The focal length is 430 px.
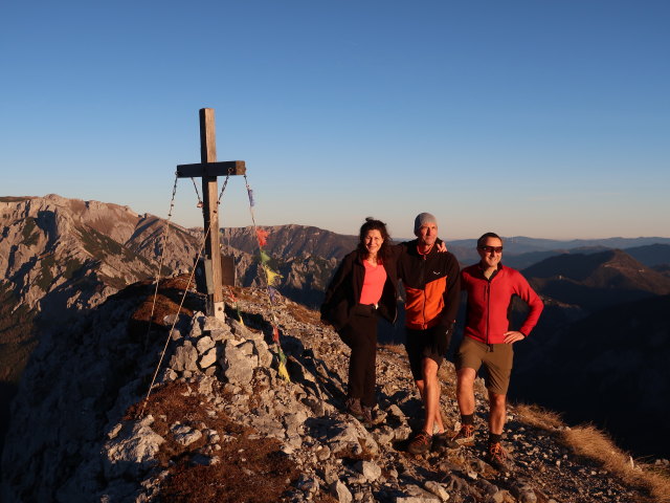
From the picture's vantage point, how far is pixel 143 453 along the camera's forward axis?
713cm

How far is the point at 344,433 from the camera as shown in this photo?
27.1ft

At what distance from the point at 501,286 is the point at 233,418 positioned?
5.77 metres

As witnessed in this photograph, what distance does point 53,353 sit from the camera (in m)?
16.9

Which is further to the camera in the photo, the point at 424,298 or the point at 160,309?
the point at 160,309

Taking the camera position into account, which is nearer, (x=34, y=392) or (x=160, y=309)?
(x=160, y=309)

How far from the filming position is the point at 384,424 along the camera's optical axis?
9836 millimetres

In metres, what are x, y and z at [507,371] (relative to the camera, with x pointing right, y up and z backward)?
(3.41, -2.37, -8.60)

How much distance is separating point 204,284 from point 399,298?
18.2 feet

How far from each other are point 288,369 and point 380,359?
6114mm

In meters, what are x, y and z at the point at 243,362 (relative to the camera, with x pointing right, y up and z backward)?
(-2.01, -2.42, -9.53)

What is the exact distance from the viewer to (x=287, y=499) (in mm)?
6262

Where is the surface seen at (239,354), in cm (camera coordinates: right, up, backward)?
(-212, -229, -962)

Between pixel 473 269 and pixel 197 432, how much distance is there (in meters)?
5.99

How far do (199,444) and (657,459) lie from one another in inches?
514

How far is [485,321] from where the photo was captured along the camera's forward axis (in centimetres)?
841

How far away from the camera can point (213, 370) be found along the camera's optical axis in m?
9.54

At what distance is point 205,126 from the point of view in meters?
11.4

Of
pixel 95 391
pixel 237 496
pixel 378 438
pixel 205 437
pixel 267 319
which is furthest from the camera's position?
pixel 267 319

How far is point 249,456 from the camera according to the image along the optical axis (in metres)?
7.28

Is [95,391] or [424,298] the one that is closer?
[424,298]

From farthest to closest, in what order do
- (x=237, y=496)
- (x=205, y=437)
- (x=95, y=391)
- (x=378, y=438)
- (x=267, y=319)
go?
(x=267, y=319) > (x=95, y=391) > (x=378, y=438) > (x=205, y=437) > (x=237, y=496)

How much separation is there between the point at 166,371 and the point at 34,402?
1091 centimetres
